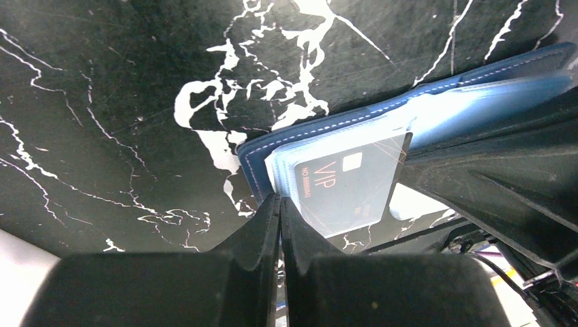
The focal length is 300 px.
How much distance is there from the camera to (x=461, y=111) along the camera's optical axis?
0.138 metres

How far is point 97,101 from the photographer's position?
89mm

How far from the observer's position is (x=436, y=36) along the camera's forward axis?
0.360 ft

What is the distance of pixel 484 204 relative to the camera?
0.139 metres

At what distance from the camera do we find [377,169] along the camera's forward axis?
148 millimetres

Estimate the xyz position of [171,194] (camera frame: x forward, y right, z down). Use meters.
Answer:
(0.134, -0.051, 0.013)

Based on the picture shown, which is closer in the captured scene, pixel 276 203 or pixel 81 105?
pixel 81 105

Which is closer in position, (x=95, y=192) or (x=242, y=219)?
(x=95, y=192)

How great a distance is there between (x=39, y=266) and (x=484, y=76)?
222 millimetres

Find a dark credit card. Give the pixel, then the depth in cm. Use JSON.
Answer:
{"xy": [341, 190], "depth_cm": 15.3}

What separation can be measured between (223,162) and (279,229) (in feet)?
0.139

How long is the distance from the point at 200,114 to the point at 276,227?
48 mm

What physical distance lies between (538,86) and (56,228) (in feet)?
0.762

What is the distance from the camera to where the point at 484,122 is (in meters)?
0.147

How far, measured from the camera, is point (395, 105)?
127mm

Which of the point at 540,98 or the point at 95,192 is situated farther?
the point at 540,98

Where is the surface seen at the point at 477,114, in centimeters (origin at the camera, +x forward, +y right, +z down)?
(14.2, 9.5, -2.6)

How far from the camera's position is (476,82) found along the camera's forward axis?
0.428 ft
